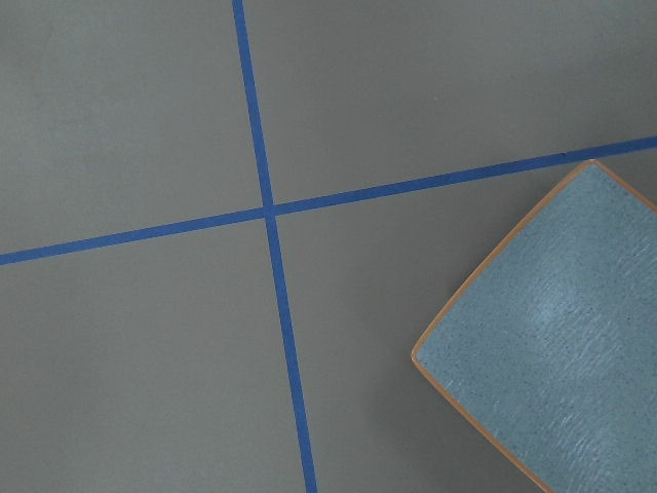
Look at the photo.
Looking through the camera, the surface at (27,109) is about 0.475 meters away.
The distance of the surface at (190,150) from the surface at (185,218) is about 0.065 meters.
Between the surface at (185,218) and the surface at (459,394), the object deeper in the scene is the surface at (185,218).
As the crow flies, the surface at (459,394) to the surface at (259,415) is 0.182 meters.
